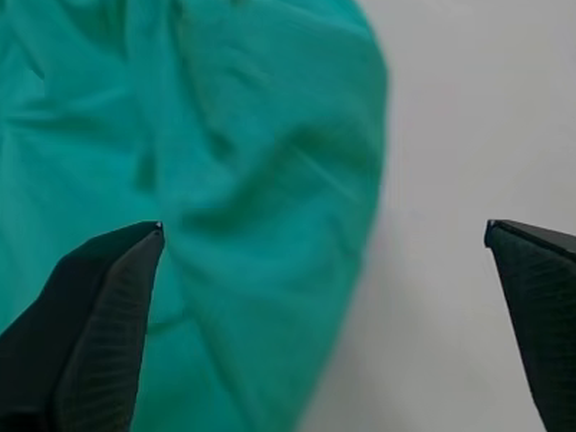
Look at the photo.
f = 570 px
Give me the depth of the point at (52, 106). Report lengths in centimetres.
Approx. 21.1 cm
Say which is nearer to the lens: the point at (86, 121) or the point at (53, 280).
The point at (53, 280)
what is distance between the point at (61, 389) and the point at (33, 345)
Report lengths in centimetres.
Approx. 0.8 cm
Camera distance of the point at (33, 345), in centimetres?
Approx. 6.4 cm
What's the distance to the point at (35, 81) from the camera position, in centimetres?
Approx. 22.0 cm
